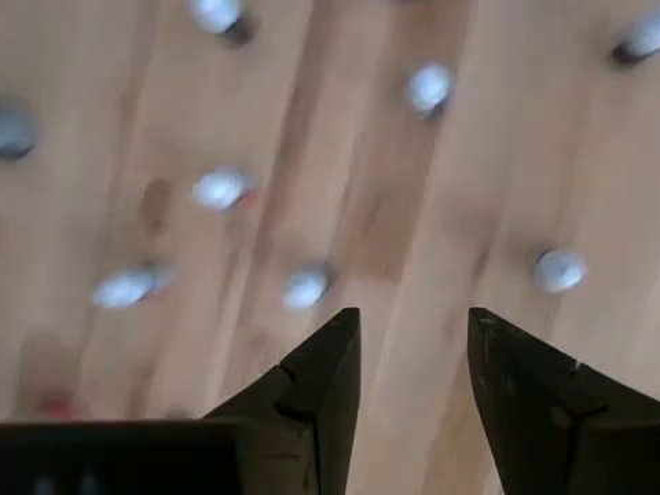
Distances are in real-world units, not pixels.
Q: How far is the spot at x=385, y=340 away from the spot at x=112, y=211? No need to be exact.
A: 182 millimetres
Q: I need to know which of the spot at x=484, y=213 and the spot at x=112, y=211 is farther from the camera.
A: the spot at x=112, y=211
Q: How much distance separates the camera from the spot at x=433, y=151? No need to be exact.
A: 242 millimetres
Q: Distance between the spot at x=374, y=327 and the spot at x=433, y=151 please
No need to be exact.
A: 105 millimetres
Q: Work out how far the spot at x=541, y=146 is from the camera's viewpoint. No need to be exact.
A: 231 millimetres
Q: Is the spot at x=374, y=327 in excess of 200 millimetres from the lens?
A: yes
